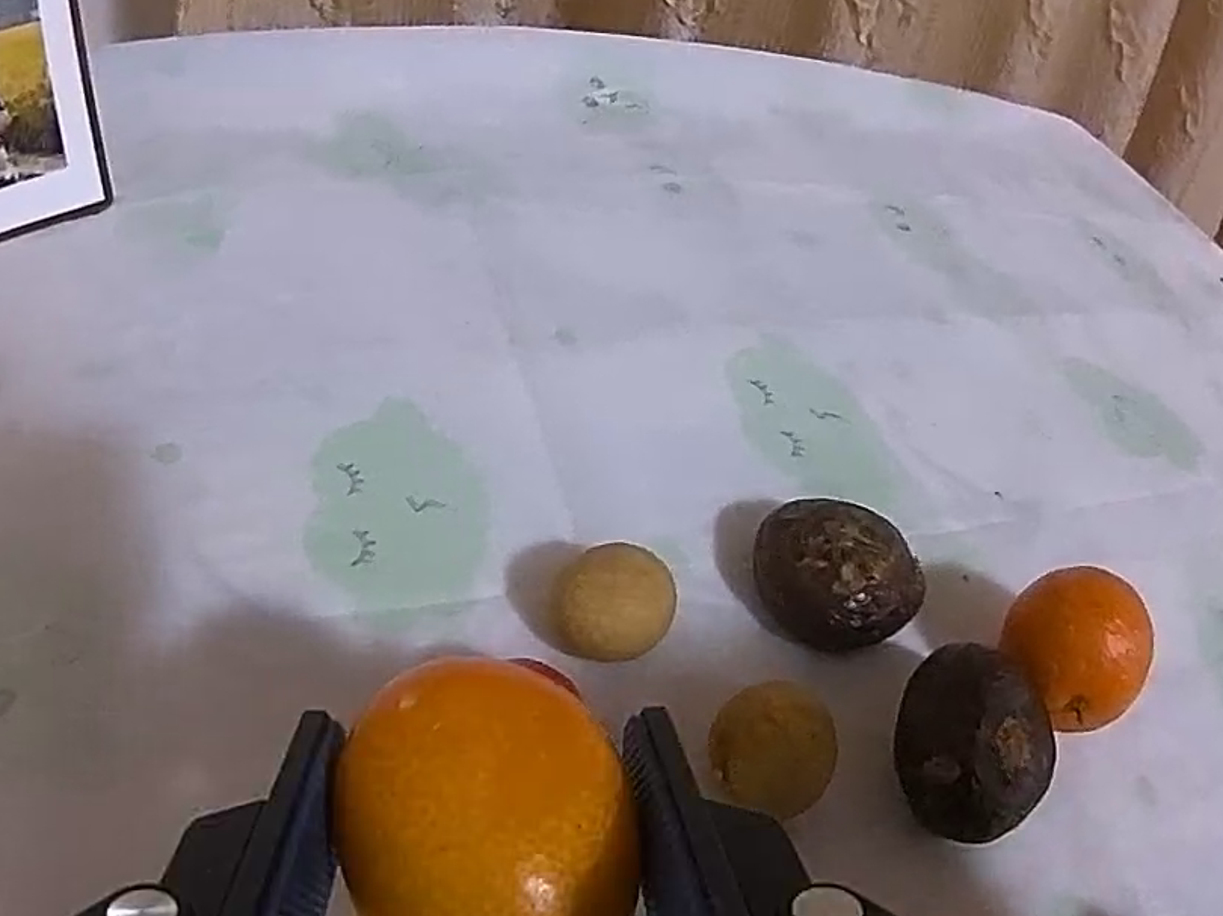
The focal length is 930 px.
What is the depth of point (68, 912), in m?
0.147
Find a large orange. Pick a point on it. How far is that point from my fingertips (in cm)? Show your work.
Where the fingertips would meet: at (481, 740), depth ≈ 13.1 cm
Large orange: at (480, 793), depth ≈ 9.7 cm
Ahead = object depth − fingertip depth = 9.7 − 13.1 = -3.4 cm
Right of the fingertips ≈ 0.0 cm
Down from the fingertips ≈ -0.3 cm
Distance = √(ahead² + right² + down²) = √((-3.4)² + 0.0² + (-0.3)²) = 3.4 cm
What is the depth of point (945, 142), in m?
0.424
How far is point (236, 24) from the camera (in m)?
0.575
